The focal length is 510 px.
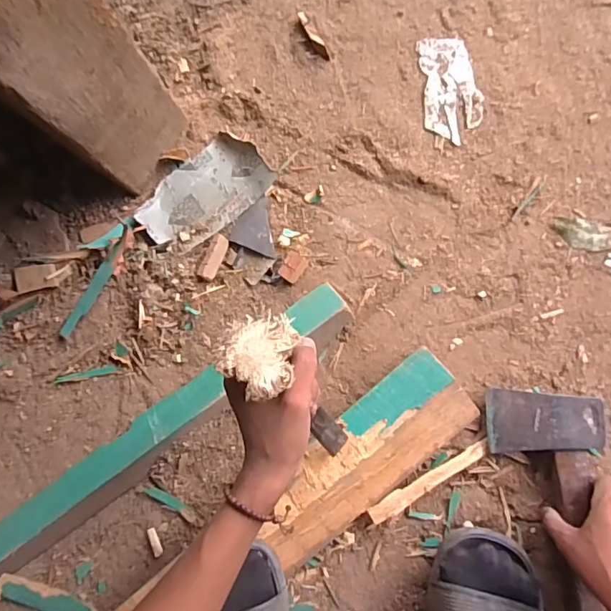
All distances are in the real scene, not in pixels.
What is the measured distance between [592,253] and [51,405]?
0.663m

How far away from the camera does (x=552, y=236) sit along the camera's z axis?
1.945ft

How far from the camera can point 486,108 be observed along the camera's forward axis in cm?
62.2

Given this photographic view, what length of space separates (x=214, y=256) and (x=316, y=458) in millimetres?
265

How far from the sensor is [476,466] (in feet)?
1.840

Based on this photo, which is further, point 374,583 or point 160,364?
point 160,364

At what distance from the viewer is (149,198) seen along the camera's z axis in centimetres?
64.0

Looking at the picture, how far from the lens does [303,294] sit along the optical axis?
1.997 feet

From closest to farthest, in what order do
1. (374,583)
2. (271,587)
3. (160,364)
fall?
(271,587)
(374,583)
(160,364)

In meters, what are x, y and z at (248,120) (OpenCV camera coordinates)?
(-0.074, -0.229, 0.648)

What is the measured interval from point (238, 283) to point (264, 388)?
0.291 m

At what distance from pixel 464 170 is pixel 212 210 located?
30.4 cm

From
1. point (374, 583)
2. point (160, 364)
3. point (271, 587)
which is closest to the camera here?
point (271, 587)

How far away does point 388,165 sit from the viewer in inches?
24.12

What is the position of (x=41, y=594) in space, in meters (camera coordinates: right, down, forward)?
(-0.315, 0.344, 0.573)

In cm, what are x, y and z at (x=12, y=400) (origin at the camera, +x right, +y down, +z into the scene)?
(-37.3, 12.3, 62.3)

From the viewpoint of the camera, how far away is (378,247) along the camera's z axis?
604mm

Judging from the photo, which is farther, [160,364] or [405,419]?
[160,364]

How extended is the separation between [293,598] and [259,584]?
8.6 centimetres

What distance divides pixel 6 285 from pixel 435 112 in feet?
1.852

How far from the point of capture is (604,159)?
0.599 metres

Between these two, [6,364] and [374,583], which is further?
[6,364]

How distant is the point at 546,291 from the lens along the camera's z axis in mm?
584
